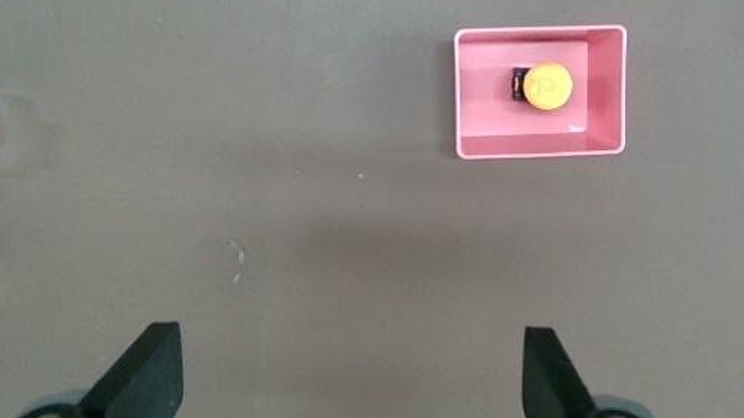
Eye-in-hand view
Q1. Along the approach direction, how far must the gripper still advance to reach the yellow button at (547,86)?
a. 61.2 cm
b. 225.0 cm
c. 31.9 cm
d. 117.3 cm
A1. c. 31.9 cm

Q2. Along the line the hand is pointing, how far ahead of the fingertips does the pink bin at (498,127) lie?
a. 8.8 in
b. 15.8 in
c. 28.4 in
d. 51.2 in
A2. b. 15.8 in

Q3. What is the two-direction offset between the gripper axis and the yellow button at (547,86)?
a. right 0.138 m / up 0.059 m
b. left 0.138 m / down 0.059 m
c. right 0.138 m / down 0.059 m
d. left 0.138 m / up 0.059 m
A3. a. right 0.138 m / up 0.059 m

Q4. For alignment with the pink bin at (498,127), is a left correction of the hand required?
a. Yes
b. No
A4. b. No

